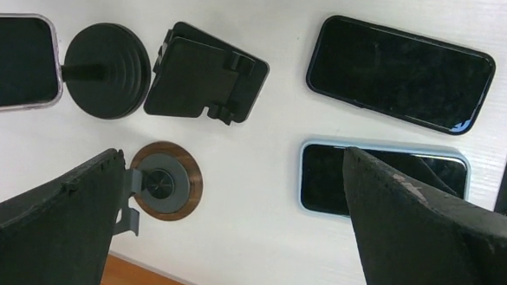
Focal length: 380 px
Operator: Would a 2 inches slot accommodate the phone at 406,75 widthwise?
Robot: No
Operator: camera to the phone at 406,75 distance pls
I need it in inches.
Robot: 13.2
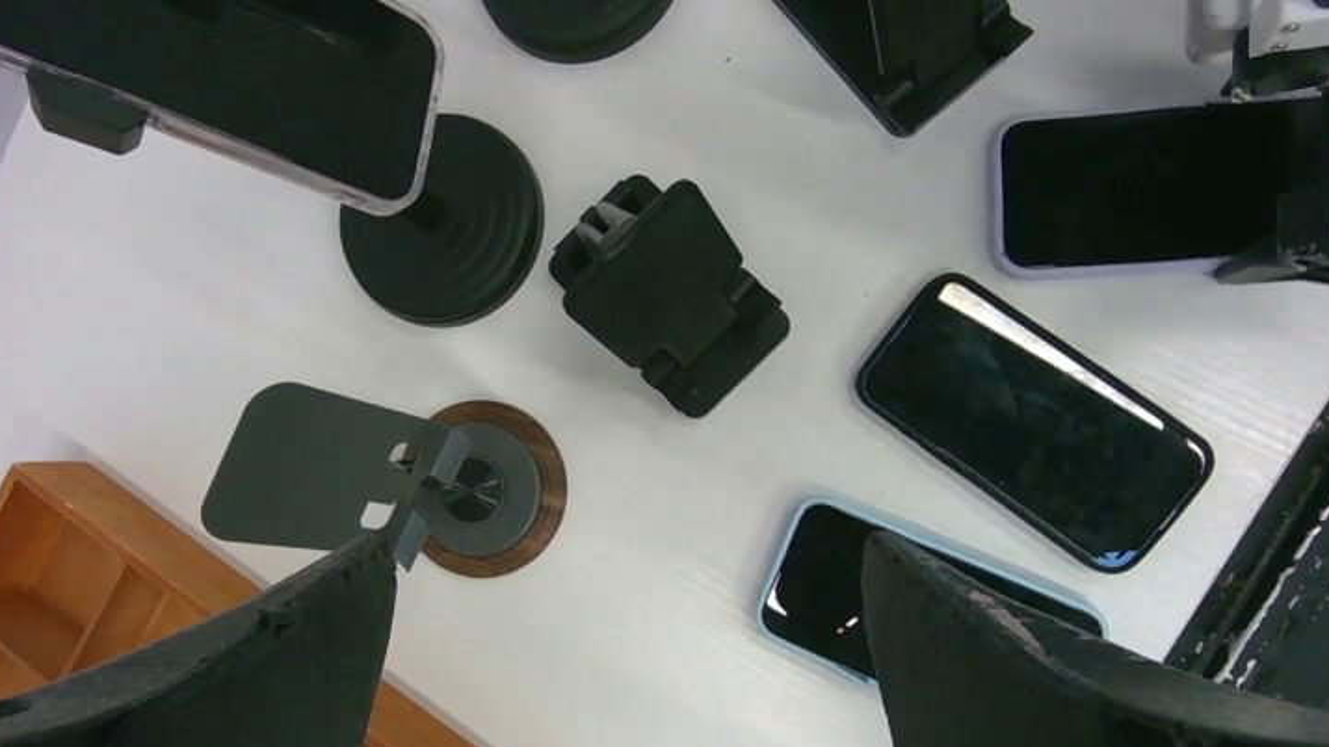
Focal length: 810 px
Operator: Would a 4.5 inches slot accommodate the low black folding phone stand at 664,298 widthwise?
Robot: Yes
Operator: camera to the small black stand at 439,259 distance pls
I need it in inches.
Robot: 16.4
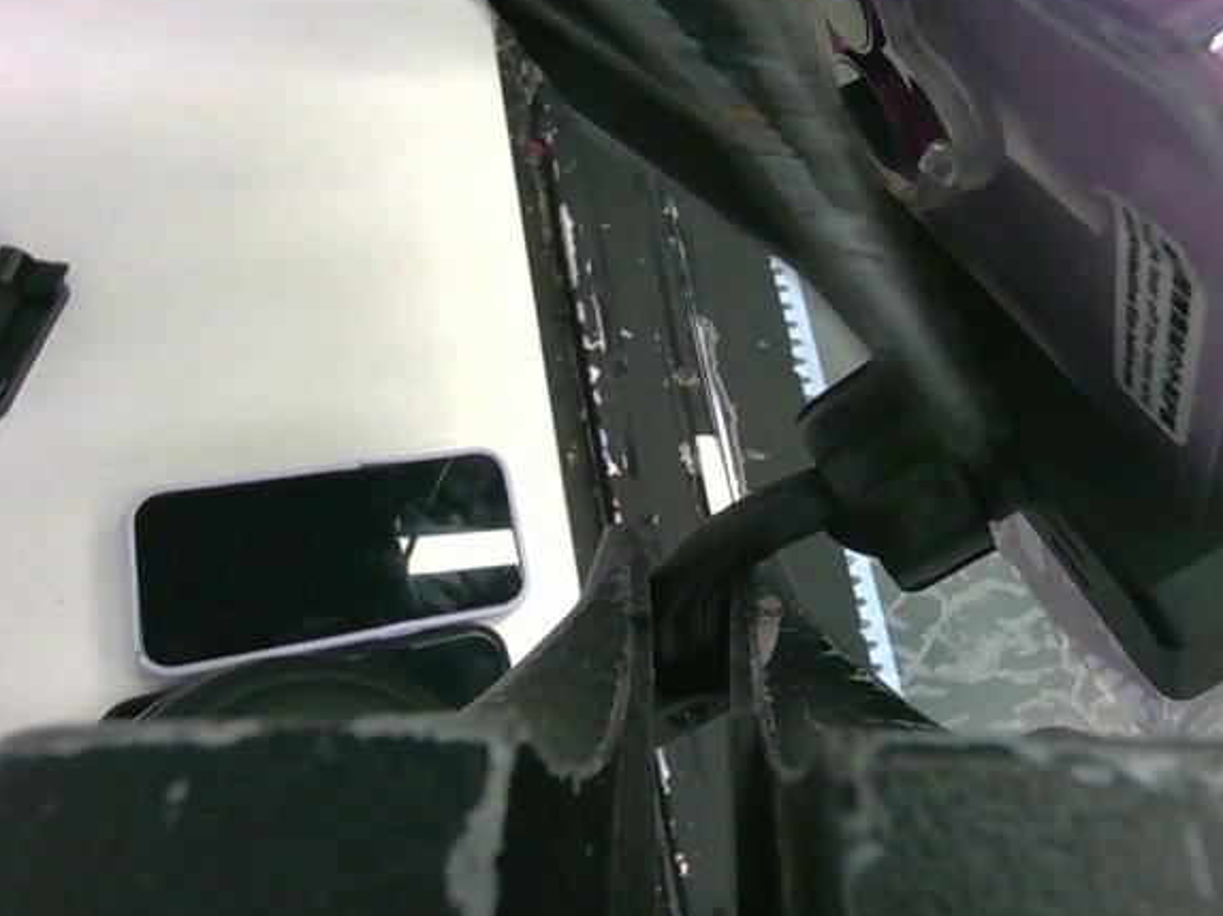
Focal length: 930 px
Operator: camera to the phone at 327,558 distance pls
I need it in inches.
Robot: 14.9
